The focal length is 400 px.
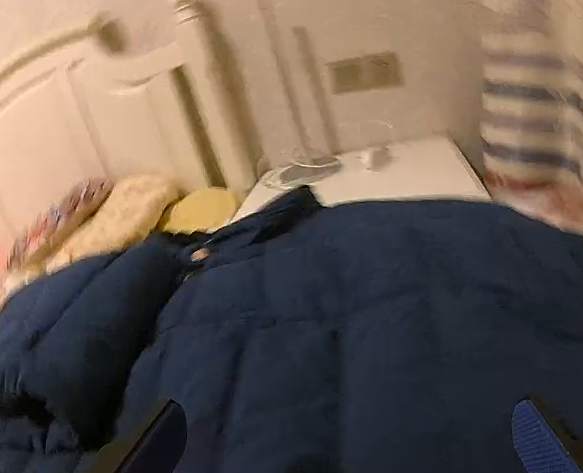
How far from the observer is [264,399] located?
168 millimetres

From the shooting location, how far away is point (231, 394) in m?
0.173

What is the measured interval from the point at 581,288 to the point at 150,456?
197 millimetres

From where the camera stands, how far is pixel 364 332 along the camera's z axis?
0.635 ft

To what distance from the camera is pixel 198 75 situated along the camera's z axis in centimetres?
94.1

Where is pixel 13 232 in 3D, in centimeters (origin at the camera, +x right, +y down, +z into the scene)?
(-113.8, -6.2, 133.2)

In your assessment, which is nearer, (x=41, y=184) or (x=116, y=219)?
(x=116, y=219)

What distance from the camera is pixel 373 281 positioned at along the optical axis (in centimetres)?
22.0

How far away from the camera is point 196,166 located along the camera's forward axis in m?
1.085

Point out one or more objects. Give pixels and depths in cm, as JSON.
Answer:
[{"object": "white nightstand", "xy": [381, 175], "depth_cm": 82.6}, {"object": "jacket", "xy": [542, 339], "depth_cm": 13.7}]

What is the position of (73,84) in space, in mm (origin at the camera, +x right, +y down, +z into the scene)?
(-665, -471, 1009)

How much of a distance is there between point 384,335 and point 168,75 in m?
0.985

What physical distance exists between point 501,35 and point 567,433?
72.7cm

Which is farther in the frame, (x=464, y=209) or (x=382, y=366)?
(x=464, y=209)

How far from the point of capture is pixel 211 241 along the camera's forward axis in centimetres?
34.0

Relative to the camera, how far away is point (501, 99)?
63.3 cm

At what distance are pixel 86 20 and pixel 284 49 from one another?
57.5cm

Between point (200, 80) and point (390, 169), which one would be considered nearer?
point (390, 169)
